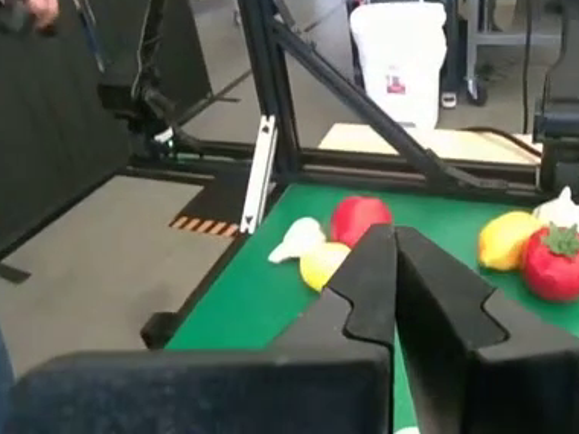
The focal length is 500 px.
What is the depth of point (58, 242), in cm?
209.7
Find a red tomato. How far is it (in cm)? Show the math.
Pixel: (556, 253)
Endpoints: (559, 227), (559, 300)
Size in the image = 300 - 227 = 73 px
True size ≈ 6.6 cm
Distance = focal length · true size / size in the image = 500 · 6.6 / 73 = 45.2 cm
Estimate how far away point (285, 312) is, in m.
0.49
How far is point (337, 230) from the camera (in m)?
0.52
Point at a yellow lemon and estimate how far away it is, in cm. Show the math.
Pixel: (503, 236)
Endpoints: (488, 267), (521, 212)
Size in the image = √((521 - 488)² + (267 - 212)²) = 64 px
True size ≈ 6.8 cm
Distance = focal length · true size / size in the image = 500 · 6.8 / 64 = 53.1 cm
